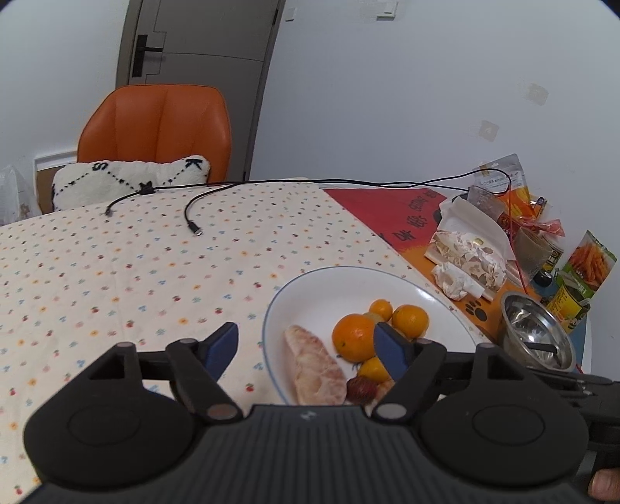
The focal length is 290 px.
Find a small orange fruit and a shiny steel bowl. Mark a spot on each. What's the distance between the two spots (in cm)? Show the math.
Small orange fruit: at (352, 335), depth ≈ 23.0 cm
Shiny steel bowl: at (530, 335), depth ≈ 30.6 cm
Offset in the image plane ≈ 28.1 cm
Depth offset = 30.6 - 23.0 = 7.6 cm
Distance = sqrt(offset in the image plane^2 + depth offset^2) = sqrt(28.1^2 + 7.6^2) = 29.1 cm
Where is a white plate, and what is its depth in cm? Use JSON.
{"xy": [315, 300], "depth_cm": 27.6}
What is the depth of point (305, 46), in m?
1.164
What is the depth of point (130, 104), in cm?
63.3
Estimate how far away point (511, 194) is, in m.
0.588
